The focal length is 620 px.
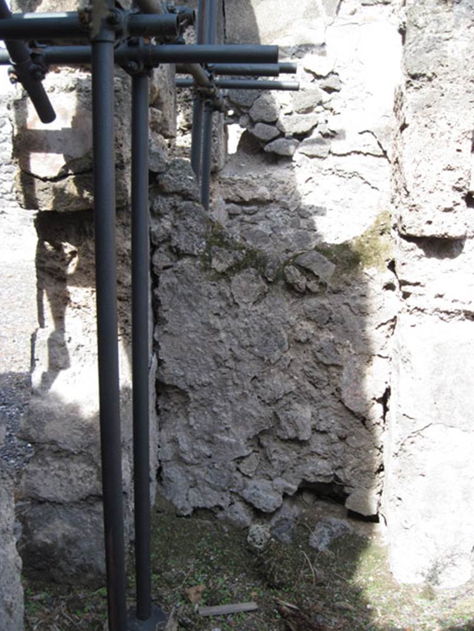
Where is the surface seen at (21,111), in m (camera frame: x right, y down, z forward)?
(-0.76, -0.72, 2.20)

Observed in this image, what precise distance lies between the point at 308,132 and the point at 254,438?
8.12 ft

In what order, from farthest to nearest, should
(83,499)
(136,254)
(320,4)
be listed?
(320,4), (83,499), (136,254)

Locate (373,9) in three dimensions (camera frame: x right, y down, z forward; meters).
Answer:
(0.90, -2.01, 4.11)

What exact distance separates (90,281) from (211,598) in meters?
1.27

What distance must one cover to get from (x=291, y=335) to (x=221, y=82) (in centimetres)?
153

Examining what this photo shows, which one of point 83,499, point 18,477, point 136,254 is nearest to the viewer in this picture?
point 136,254

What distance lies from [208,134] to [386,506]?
2.21m

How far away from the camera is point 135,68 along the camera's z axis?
6.04 ft

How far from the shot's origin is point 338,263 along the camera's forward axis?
8.14 ft

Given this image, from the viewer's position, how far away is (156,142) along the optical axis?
2540mm

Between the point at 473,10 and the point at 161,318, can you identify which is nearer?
the point at 473,10

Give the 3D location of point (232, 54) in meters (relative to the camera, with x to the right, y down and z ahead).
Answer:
(-0.01, -0.75, 1.78)

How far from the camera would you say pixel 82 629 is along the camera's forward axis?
2.18 meters

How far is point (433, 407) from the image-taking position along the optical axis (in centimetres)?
233

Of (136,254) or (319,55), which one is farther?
(319,55)

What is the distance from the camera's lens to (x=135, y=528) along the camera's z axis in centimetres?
210

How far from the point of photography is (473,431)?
234 centimetres

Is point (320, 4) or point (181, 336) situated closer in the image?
point (181, 336)

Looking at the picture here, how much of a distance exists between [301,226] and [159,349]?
201 cm

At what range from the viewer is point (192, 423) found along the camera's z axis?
8.53ft

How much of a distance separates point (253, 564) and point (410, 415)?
0.86 metres

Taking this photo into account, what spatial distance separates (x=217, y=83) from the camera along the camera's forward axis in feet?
10.5
